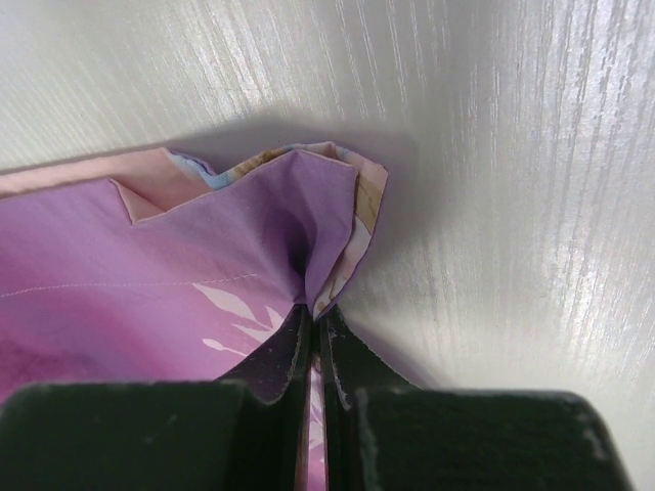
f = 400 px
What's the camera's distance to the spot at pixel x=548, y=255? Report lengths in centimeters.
The depth is 10.3 cm.
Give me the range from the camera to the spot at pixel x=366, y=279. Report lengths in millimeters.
129 mm, roughly.
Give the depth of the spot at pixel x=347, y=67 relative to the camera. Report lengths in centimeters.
I'd say 8.4 cm.
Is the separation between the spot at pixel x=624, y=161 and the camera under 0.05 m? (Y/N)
N
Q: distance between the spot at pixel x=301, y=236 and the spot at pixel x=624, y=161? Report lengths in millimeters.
Estimated: 83 mm.
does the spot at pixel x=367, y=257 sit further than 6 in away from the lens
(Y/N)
N
